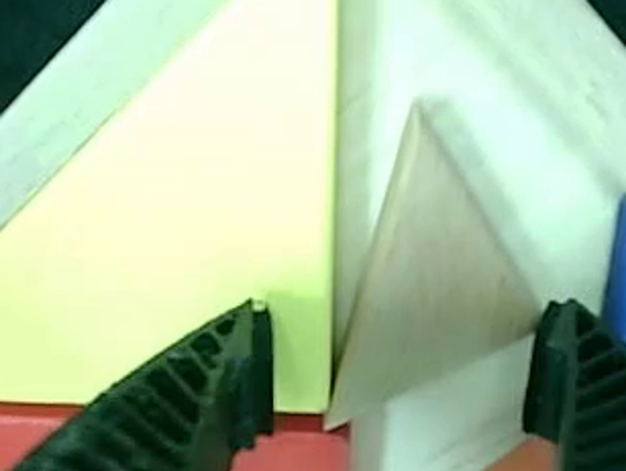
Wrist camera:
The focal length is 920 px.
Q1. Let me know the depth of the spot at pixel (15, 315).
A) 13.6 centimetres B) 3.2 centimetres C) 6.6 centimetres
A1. A

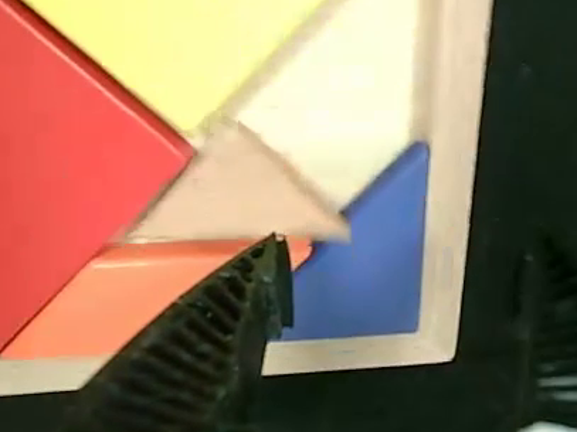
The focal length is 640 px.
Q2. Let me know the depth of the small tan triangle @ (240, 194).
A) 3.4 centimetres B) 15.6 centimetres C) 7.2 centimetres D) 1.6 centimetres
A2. B

